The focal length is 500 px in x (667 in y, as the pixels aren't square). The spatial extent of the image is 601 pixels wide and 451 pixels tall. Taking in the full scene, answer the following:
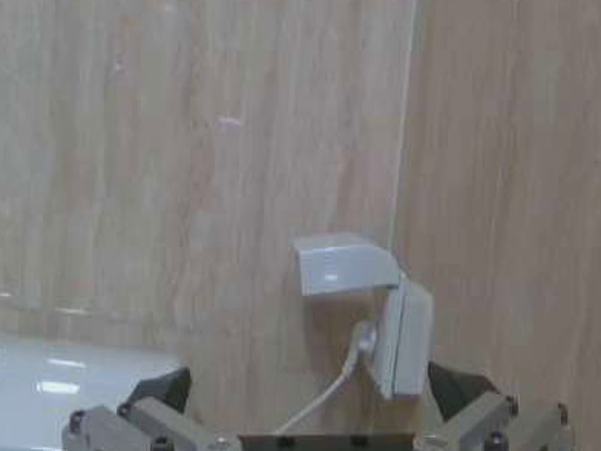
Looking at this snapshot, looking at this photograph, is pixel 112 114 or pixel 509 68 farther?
pixel 112 114

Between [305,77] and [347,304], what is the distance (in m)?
0.23

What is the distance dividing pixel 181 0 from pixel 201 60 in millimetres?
61

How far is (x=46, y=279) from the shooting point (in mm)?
609

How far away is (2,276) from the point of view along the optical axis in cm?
60.3

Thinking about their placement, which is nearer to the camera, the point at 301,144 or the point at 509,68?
the point at 509,68

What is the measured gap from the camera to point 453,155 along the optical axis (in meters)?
0.57

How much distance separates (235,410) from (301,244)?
19.0cm

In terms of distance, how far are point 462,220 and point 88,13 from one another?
485 millimetres

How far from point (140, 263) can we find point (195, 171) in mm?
111

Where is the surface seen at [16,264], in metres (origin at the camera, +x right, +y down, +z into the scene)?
(-0.351, 0.036, 0.605)

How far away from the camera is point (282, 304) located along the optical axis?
0.64 metres

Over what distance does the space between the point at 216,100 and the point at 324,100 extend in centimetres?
13.8

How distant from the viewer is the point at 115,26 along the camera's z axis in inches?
24.33

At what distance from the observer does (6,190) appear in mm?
604

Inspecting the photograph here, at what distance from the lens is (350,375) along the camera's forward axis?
25.28 inches

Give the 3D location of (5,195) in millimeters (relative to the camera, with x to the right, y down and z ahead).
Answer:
(-363, -28, 603)

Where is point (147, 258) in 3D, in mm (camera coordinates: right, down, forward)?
(-192, 31, 623)

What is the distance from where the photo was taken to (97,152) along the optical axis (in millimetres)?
616

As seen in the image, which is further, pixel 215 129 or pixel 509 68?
pixel 215 129

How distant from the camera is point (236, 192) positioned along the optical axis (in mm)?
634
